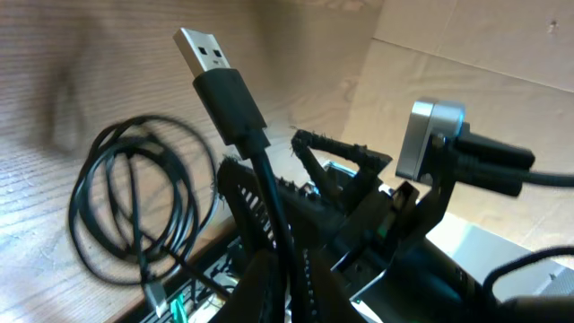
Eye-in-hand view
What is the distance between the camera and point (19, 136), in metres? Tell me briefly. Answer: The z-distance from the camera to point (19, 136) is 0.195 metres.
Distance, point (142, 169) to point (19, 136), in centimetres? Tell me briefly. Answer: Taking depth into account, point (142, 169) and point (19, 136) are 11.1 centimetres apart.
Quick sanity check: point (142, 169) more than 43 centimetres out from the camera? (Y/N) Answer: N.
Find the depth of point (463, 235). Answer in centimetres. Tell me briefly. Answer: The range from the camera to point (463, 235) is 93.6 centimetres.
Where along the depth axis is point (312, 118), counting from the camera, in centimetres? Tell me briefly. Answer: The camera is separated from point (312, 118) by 66.6 centimetres.
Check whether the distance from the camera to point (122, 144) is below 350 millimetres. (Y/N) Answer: Y.
